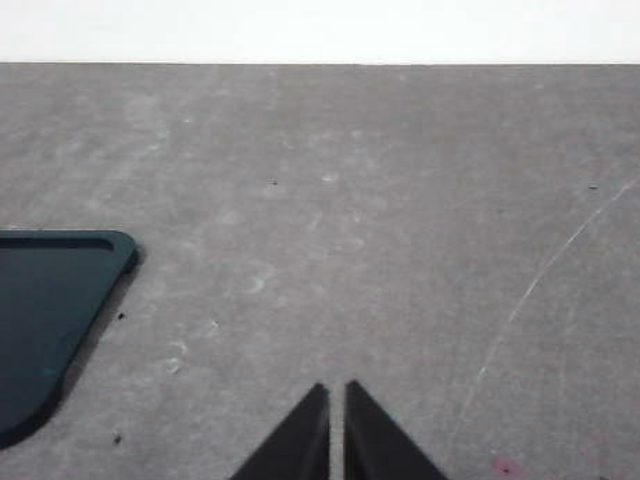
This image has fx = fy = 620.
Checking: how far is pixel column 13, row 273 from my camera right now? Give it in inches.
Somewhere near 14.2in.
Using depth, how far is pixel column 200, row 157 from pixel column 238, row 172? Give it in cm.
The distance is about 4.3cm.
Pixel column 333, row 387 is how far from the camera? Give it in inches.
The camera is 11.1in from pixel column 333, row 387.
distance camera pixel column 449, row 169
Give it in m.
Estimated at 0.466m.
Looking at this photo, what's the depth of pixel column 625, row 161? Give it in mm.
About 470mm.
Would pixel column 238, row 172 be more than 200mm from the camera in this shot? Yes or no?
yes
